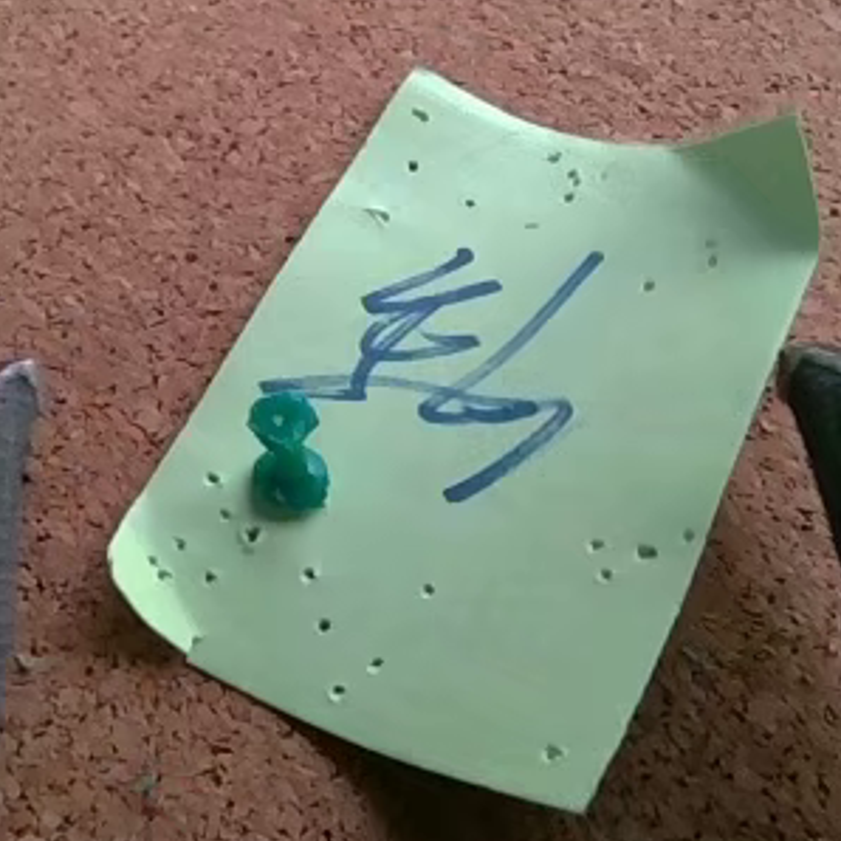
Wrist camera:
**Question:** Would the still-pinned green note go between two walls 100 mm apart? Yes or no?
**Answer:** yes

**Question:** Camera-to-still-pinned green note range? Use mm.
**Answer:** approx. 120 mm

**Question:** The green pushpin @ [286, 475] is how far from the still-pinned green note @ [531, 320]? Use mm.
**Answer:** approx. 33 mm

